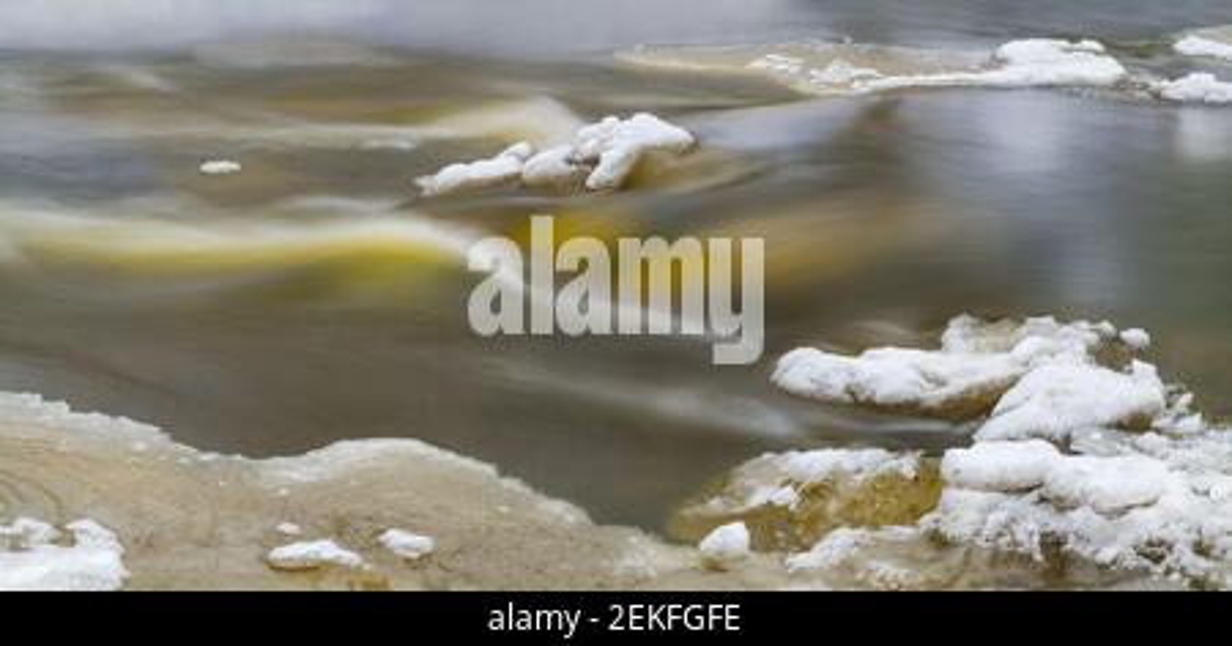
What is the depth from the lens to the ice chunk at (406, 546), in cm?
455.9
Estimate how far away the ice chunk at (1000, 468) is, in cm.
473.0
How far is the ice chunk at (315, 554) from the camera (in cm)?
443.0
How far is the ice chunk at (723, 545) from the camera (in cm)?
464.5
